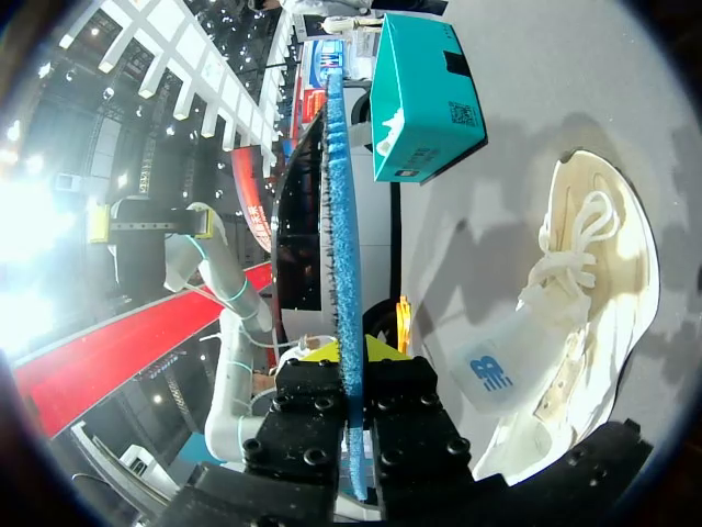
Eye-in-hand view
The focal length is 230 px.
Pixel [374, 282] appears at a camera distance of 264.0 cm.
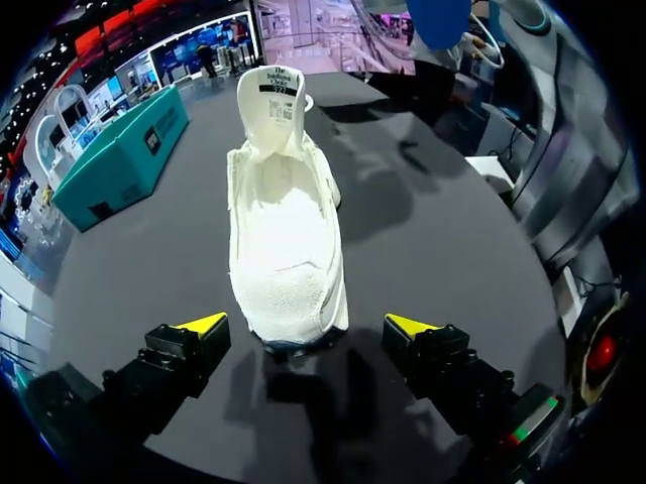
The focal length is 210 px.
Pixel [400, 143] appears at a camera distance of 34.7 cm.
